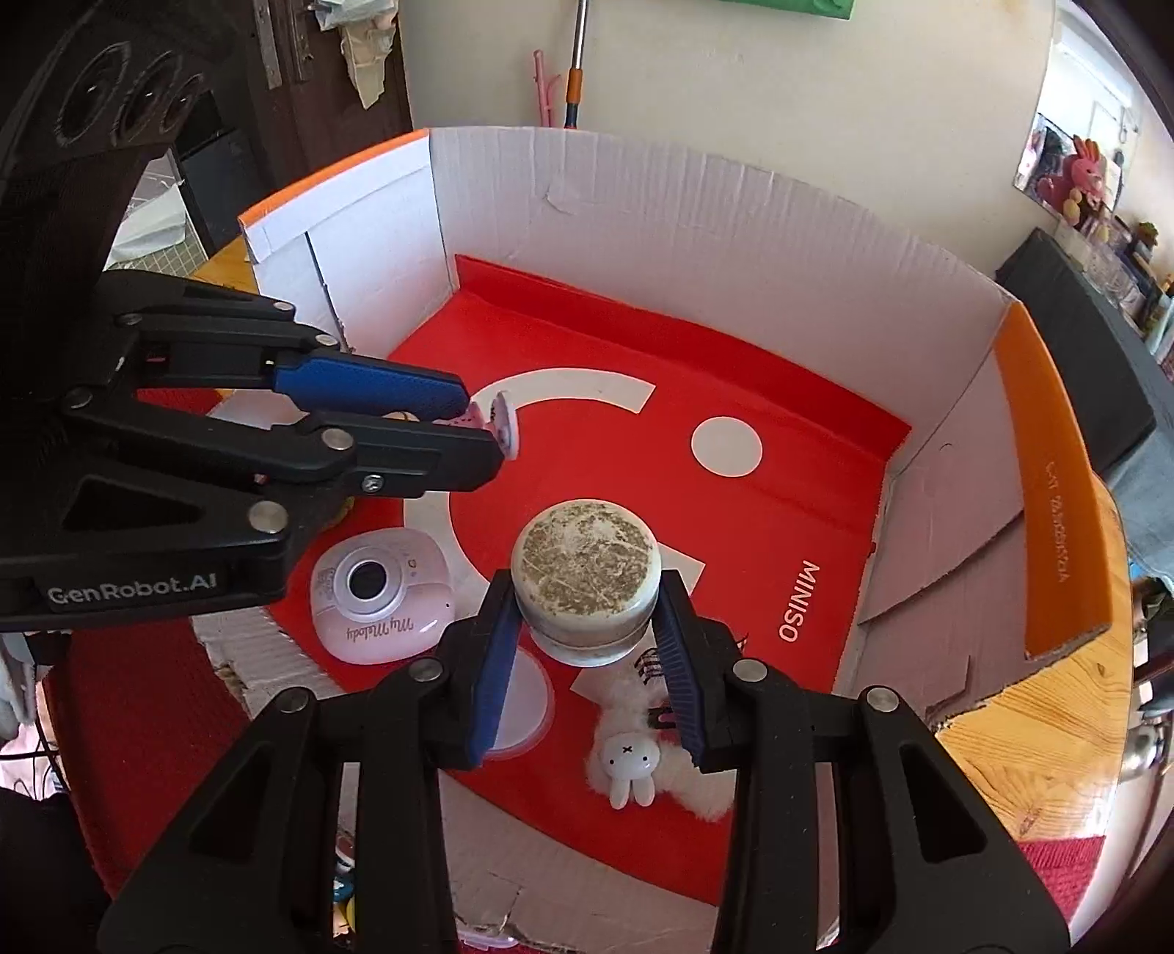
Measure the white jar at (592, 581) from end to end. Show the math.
Real size ~ 3.3 cm
Edges: (517, 599), (661, 565)
Apparent size = sqrt((661 - 517)**2 + (599 - 565)**2) = 148 px
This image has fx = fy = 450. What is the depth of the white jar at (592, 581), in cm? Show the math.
Depth = focal length * real size / apparent size = 450 * 3.3 / 148 = 10.0 cm
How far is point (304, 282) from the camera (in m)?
0.17
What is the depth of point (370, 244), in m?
0.19
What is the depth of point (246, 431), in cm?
7.0
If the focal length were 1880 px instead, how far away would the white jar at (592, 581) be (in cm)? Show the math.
Depth = focal length * real size / apparent size = 1880 * 3.3 / 148 = 41.9 cm
